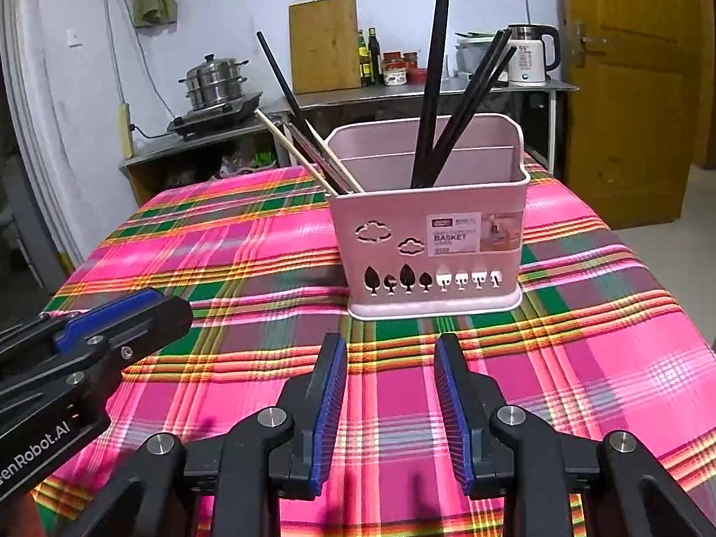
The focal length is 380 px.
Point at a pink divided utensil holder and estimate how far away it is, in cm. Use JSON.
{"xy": [442, 248], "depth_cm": 27.5}
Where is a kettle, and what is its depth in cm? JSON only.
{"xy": [526, 70], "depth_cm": 119.0}
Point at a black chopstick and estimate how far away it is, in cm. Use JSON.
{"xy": [438, 34], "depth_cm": 20.0}
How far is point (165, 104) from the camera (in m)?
1.560
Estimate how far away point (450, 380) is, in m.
0.096
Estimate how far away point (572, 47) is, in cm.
120.4
